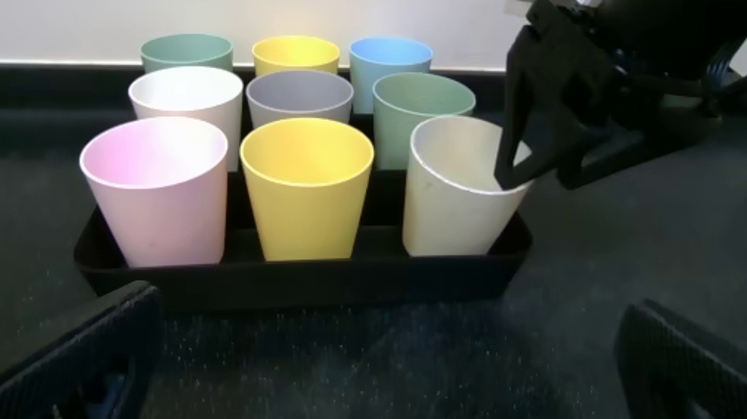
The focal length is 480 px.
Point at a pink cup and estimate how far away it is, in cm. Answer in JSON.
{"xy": [154, 164], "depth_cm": 30.8}
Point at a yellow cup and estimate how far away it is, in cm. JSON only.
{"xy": [307, 155], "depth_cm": 32.8}
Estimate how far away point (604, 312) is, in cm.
30.6
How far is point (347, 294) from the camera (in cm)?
29.6
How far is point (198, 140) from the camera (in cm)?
30.6
